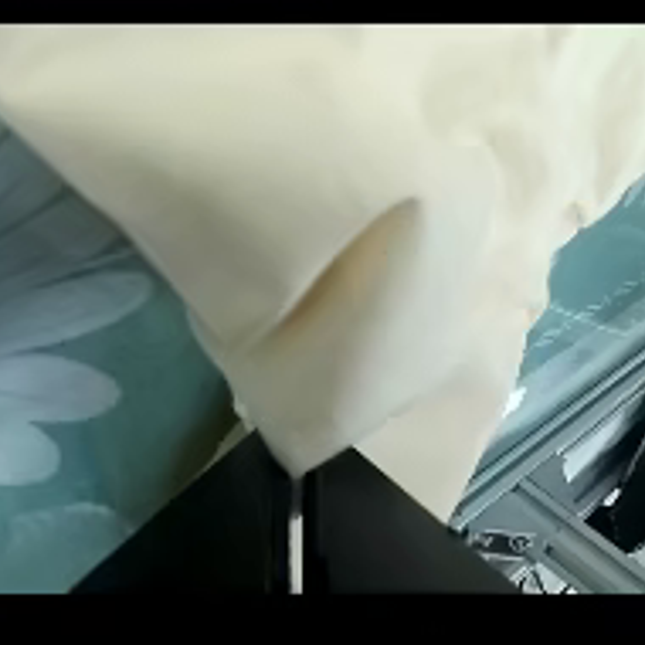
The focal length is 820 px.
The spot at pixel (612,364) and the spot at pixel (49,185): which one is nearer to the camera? The spot at pixel (49,185)
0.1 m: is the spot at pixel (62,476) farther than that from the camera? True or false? True
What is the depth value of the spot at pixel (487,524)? 0.377 m
